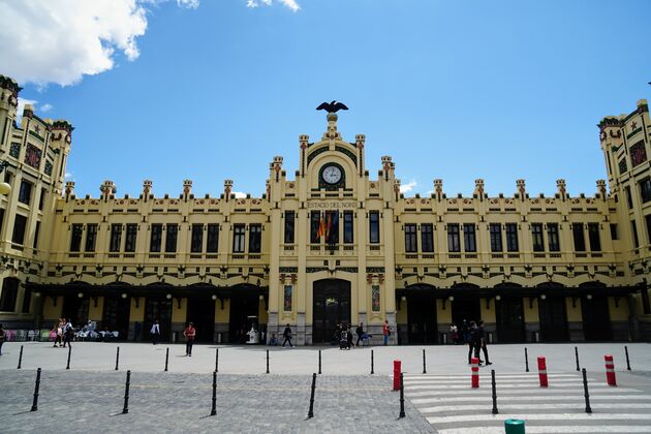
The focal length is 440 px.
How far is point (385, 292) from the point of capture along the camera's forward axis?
112ft

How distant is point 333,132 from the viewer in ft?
123

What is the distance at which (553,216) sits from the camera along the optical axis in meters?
38.8

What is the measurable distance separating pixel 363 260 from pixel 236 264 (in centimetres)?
1169

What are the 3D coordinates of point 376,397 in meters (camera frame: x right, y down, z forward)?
(1.47, 5.17, 12.54)

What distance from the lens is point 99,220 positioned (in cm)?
3988

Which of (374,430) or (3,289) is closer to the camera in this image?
(374,430)

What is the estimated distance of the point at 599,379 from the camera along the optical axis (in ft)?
49.0

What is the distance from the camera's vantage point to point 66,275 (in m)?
38.8

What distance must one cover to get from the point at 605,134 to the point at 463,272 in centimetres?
1906

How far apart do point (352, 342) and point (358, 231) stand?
28.3 feet

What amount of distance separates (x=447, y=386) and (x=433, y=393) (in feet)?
3.92

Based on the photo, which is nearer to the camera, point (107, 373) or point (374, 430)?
point (374, 430)

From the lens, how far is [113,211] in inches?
1578

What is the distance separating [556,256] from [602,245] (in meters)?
4.23

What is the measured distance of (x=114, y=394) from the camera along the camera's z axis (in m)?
12.9

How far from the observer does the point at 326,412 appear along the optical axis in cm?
1067

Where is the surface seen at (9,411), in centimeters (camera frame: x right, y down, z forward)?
(-760, 469, 1054)

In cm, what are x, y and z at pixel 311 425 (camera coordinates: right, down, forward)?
(-30, 455, 956)

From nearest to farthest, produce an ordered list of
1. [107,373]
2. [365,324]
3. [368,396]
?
[368,396] < [107,373] < [365,324]

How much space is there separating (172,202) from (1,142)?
13.4m

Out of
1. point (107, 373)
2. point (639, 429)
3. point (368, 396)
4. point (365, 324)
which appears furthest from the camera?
point (365, 324)

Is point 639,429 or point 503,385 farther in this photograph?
point 503,385
